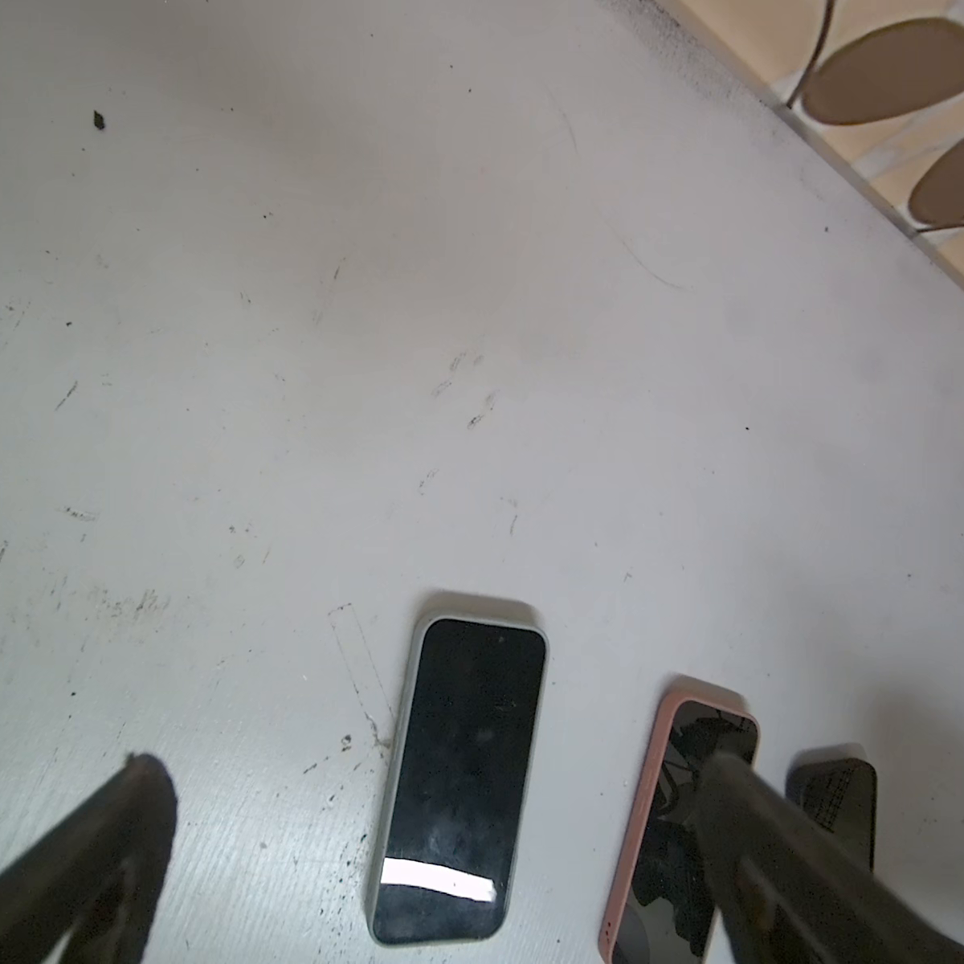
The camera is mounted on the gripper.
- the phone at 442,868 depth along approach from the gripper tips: 10 cm
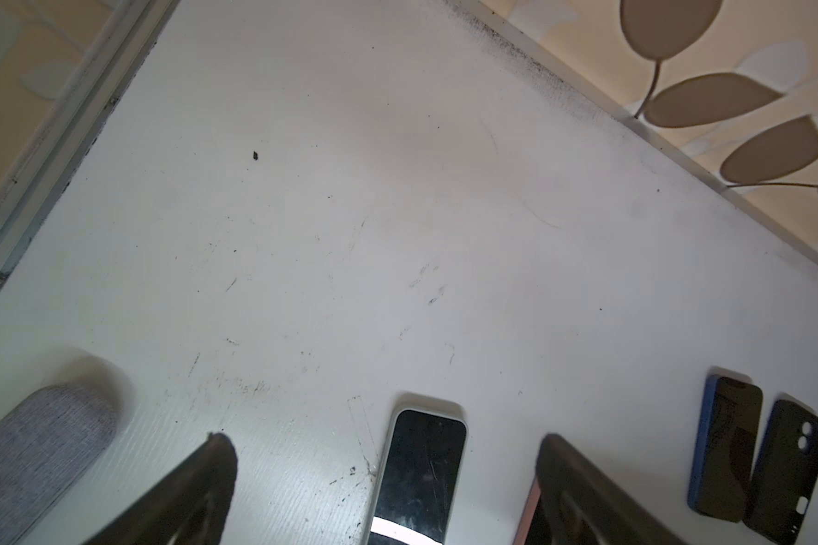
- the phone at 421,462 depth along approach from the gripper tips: 12 cm
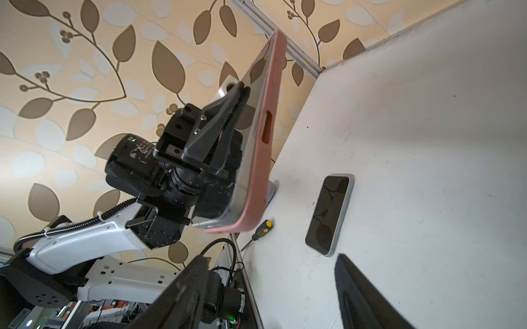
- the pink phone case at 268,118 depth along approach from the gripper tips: 5 cm
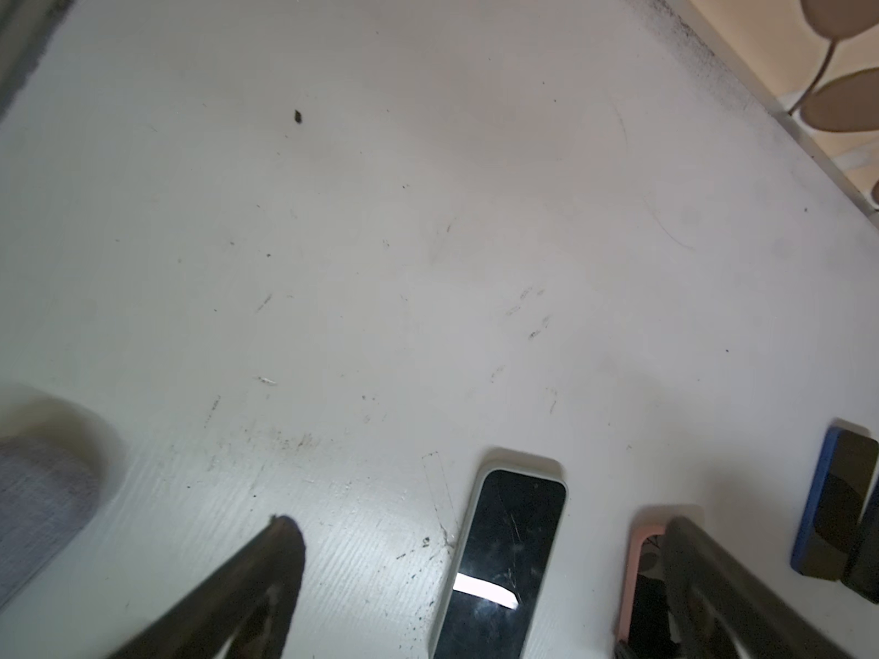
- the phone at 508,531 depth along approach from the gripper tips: 12 cm
